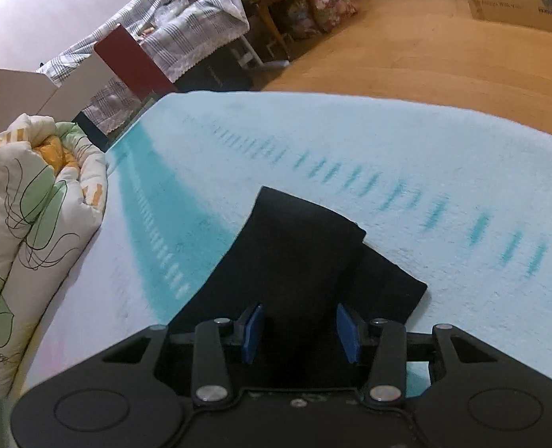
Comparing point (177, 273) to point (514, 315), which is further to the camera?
point (177, 273)

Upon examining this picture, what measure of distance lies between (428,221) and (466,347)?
0.355ft

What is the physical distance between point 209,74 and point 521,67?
54.35 inches

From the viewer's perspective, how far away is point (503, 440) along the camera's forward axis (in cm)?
3.0

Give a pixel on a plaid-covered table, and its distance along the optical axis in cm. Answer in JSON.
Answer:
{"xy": [190, 28], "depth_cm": 106.1}

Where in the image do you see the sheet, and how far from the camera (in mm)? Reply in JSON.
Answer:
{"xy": [411, 143], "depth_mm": 205}

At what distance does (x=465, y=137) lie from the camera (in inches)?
7.09

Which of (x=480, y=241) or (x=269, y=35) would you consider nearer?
(x=480, y=241)

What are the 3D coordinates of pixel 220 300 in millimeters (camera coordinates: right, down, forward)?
(-37, 50, 187)

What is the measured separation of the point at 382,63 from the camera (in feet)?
3.345

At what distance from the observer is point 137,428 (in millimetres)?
41

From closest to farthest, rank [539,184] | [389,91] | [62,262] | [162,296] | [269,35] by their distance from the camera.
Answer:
[539,184]
[162,296]
[62,262]
[389,91]
[269,35]

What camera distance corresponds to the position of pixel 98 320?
306 mm

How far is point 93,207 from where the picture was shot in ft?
1.597

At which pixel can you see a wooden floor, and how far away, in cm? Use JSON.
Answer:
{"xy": [450, 48], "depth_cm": 86.8}

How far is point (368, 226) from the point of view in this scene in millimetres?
183

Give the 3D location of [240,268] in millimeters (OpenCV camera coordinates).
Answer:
(-25, 31, 202)

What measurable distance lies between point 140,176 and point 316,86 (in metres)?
0.919

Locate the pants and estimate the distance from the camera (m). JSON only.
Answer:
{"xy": [299, 245], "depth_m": 0.190}

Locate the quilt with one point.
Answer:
[26, 214]

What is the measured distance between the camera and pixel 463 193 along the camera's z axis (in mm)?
158

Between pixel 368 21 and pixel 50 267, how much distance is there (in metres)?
1.887
